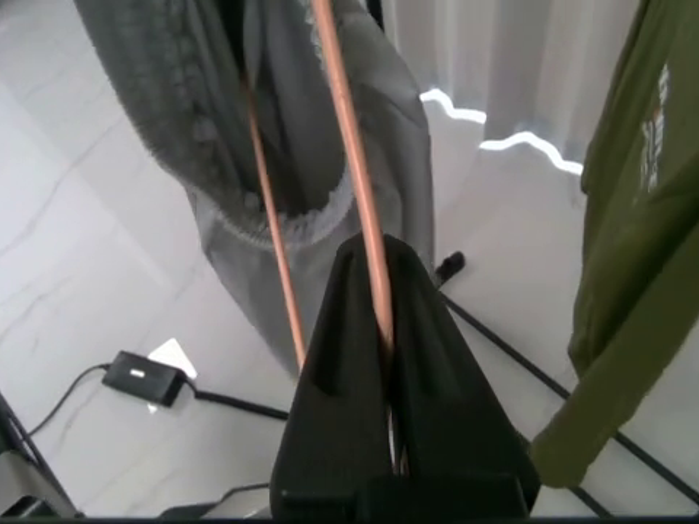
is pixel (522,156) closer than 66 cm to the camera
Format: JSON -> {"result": false}
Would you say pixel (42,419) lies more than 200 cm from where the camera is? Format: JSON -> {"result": false}
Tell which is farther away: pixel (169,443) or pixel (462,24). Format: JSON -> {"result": "pixel (462,24)"}
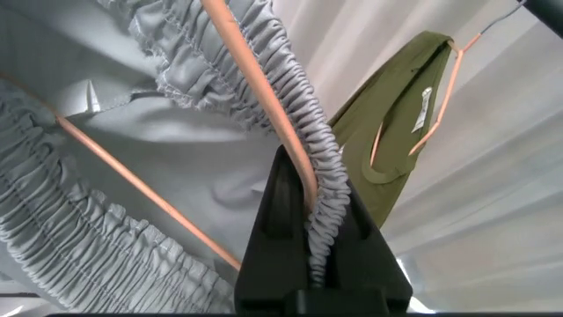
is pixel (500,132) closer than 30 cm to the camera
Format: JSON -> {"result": false}
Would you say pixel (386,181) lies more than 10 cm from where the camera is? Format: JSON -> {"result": true}
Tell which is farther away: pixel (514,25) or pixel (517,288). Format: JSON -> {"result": "pixel (517,288)"}
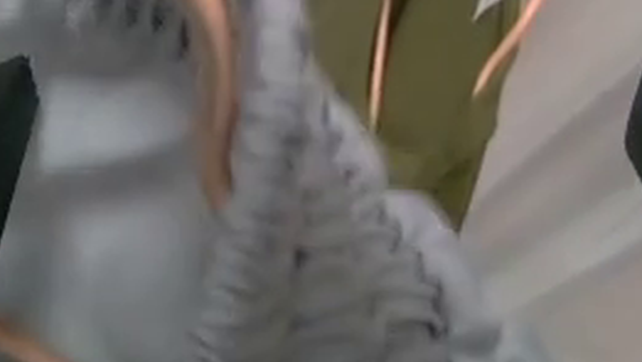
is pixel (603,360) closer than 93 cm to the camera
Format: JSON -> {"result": false}
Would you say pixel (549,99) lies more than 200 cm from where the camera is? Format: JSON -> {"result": false}
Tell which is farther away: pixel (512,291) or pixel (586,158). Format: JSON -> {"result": "pixel (512,291)"}
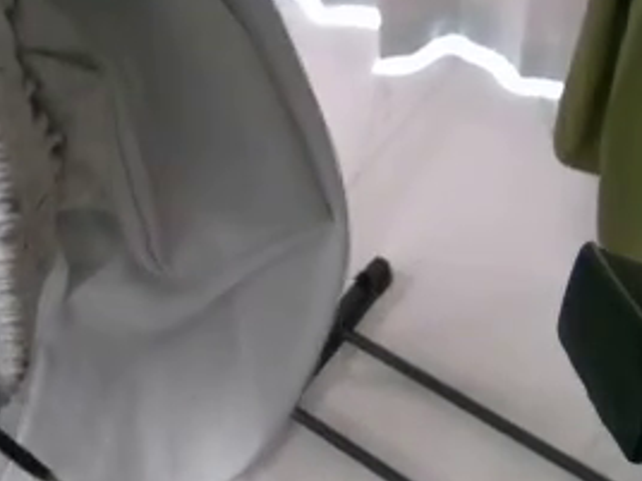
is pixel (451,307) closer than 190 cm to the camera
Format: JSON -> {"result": true}
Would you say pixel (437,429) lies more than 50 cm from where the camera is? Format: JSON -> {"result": true}
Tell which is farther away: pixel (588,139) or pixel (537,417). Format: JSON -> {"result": "pixel (537,417)"}
